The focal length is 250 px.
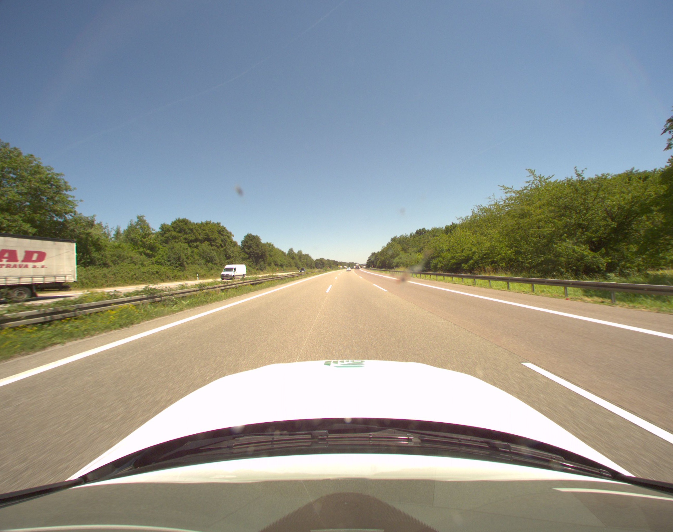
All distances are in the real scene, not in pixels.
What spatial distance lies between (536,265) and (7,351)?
1129 inches

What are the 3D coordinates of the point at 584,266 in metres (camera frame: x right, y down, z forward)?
(16.41, 0.16, 17.02)

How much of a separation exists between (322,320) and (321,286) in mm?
13155

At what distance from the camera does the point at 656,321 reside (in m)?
6.32

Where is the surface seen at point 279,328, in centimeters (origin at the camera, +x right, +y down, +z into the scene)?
(-157, 161, 640)

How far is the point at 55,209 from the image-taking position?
25.7 metres

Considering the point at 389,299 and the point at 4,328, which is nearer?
the point at 4,328

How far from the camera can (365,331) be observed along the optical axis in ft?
19.5

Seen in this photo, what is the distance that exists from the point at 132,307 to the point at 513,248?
31.2 m

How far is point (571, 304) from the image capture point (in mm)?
9282

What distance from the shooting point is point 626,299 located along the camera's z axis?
10.8 m

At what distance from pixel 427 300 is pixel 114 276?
3920cm

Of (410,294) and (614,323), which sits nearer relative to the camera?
(614,323)

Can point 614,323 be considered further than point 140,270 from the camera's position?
No

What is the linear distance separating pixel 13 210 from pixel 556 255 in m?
49.3

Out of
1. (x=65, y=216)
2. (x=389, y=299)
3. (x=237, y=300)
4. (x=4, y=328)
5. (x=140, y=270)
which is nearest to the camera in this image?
(x=4, y=328)

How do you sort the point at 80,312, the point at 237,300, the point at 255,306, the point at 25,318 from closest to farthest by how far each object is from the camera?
the point at 25,318, the point at 80,312, the point at 255,306, the point at 237,300

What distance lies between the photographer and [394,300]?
11.2 meters

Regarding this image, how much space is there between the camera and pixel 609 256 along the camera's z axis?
58.3 ft

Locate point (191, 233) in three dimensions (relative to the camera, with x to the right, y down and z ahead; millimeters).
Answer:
(-35995, -7314, 60622)

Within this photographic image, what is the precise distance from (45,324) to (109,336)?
1630 mm

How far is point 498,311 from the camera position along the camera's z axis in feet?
26.7

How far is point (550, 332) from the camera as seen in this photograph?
216 inches
